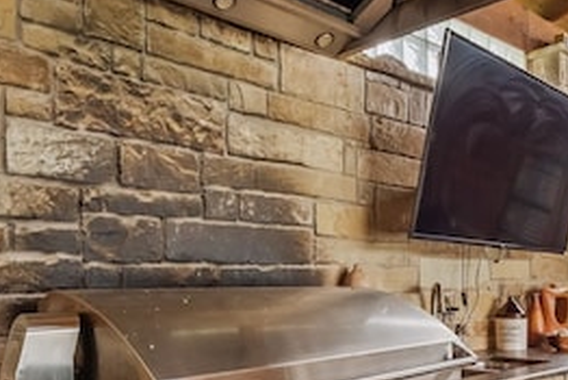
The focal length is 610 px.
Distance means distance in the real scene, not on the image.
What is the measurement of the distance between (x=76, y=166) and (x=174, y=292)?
454mm

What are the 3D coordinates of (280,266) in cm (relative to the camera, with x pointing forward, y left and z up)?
(227, 0, -29)

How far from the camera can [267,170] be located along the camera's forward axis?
2286 millimetres

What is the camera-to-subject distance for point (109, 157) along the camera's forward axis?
1.92 meters

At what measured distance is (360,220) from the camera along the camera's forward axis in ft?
8.46

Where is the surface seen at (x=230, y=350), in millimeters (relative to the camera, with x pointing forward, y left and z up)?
(1469, 123, -396)

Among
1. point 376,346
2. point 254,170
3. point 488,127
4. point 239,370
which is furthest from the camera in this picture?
point 488,127

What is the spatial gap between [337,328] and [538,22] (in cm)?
286

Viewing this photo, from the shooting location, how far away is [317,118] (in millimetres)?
2483

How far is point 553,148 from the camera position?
309cm

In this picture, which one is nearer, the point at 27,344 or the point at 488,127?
the point at 27,344

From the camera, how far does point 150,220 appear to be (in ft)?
6.49

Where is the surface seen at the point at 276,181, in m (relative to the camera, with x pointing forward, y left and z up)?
(2.31, 0.01, 0.02)

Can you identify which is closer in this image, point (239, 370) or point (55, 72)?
point (239, 370)

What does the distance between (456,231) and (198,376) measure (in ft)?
5.38

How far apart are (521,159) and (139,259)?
192 cm

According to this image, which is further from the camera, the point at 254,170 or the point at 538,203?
the point at 538,203

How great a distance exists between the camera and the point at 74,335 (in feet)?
4.89

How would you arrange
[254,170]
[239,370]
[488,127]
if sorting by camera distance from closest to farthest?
[239,370] < [254,170] < [488,127]

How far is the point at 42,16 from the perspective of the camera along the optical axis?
73.0 inches

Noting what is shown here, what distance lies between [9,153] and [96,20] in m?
0.47

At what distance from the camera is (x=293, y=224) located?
234 centimetres

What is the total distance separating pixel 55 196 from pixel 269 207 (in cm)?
74
